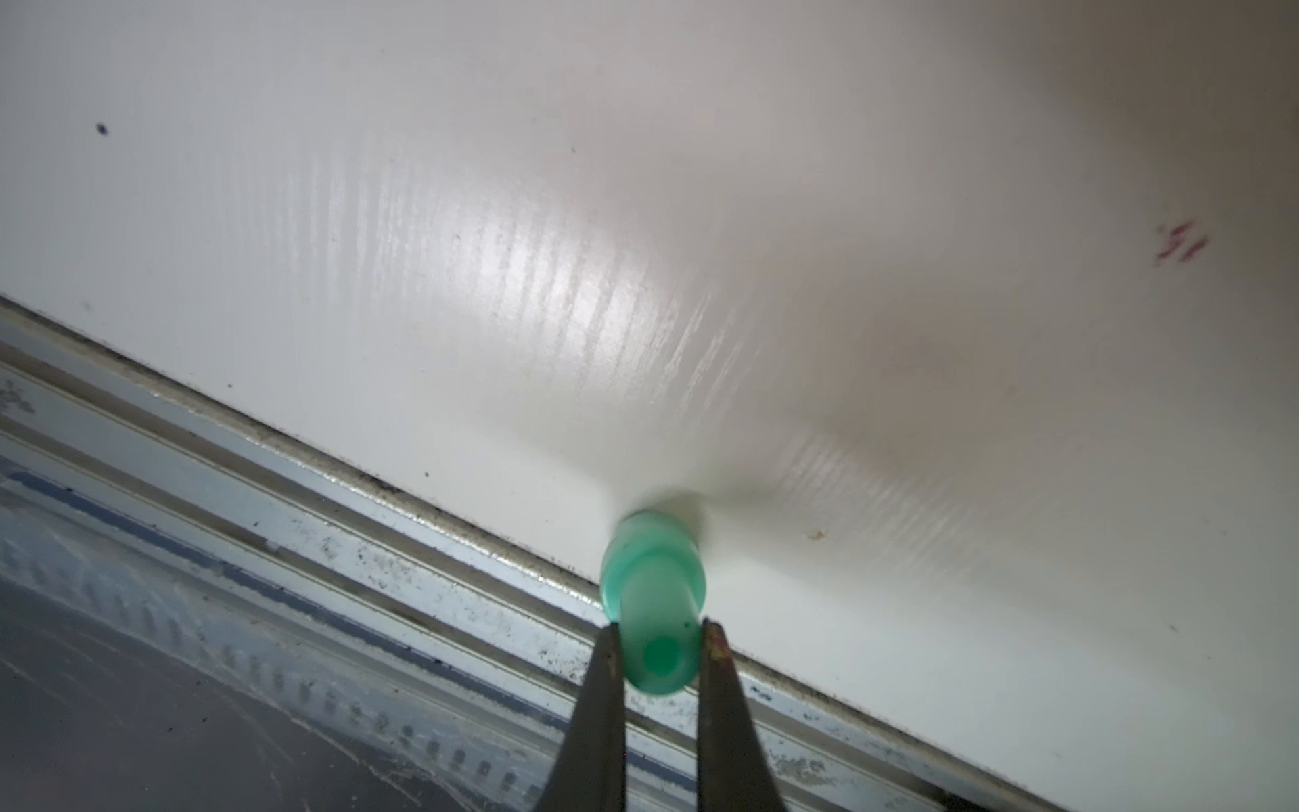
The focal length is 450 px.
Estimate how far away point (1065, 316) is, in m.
0.09
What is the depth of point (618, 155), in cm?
9.2
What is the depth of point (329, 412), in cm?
12.8
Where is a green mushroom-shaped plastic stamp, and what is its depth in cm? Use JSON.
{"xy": [651, 570], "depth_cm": 11.3}
